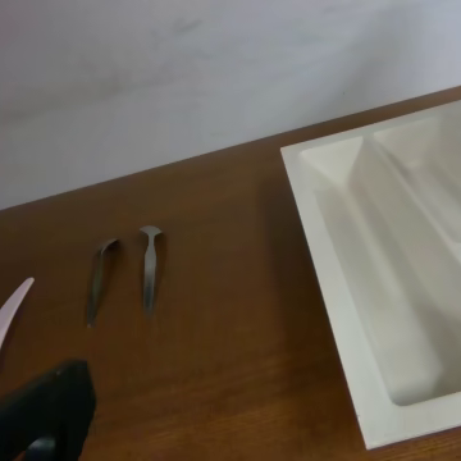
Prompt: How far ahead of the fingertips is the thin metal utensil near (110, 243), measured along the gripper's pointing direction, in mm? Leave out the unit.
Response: 339

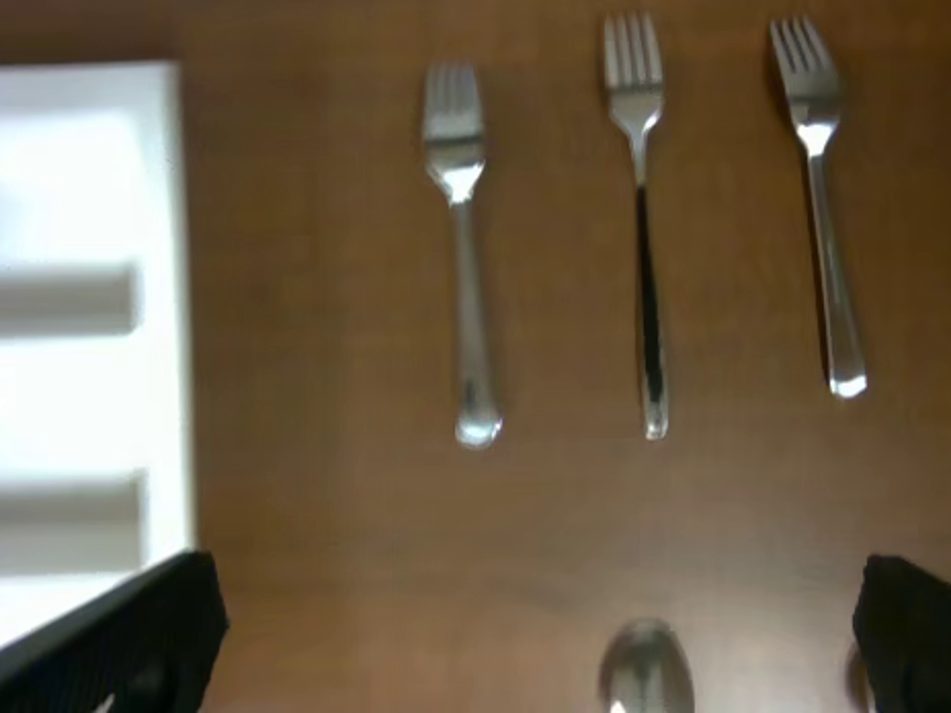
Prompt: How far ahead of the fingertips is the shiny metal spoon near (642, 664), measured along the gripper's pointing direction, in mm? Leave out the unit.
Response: 160

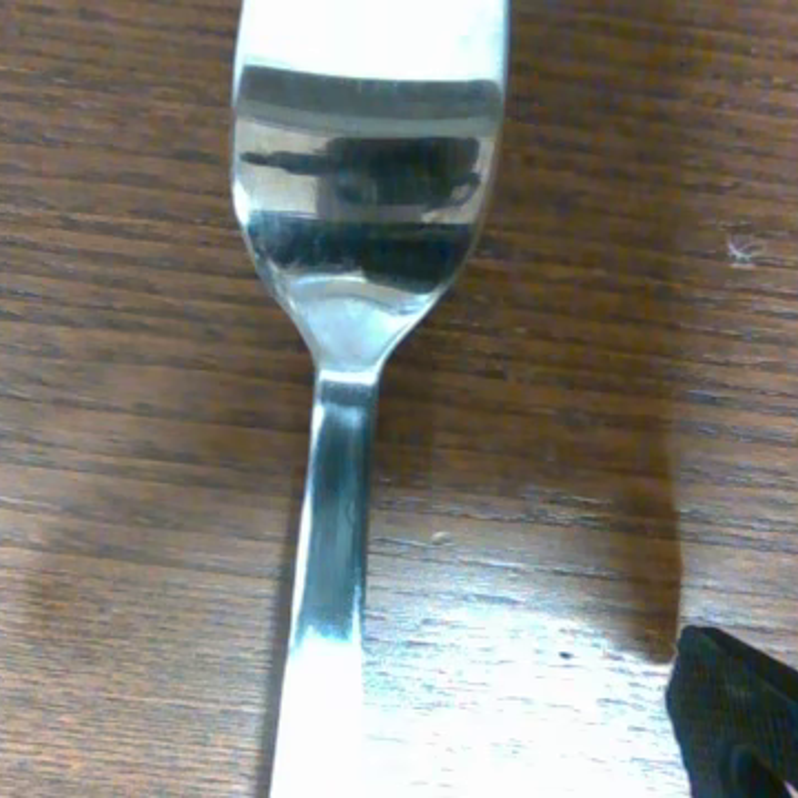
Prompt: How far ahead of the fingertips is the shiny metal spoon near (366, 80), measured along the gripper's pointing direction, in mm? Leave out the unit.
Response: 9

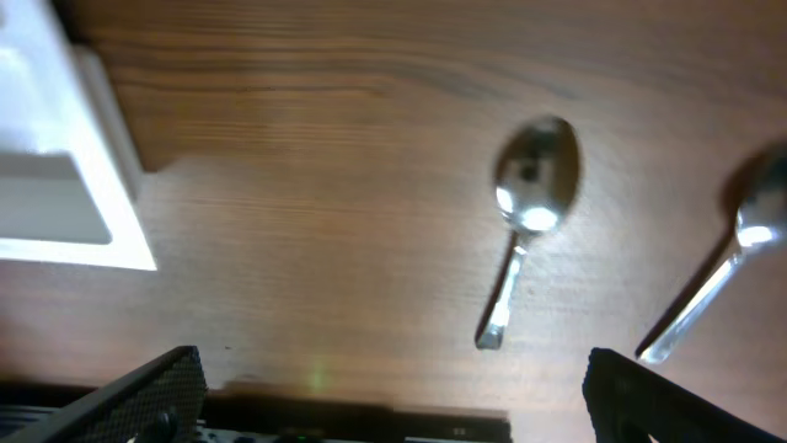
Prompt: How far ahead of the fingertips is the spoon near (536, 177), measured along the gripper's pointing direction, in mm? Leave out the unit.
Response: 137

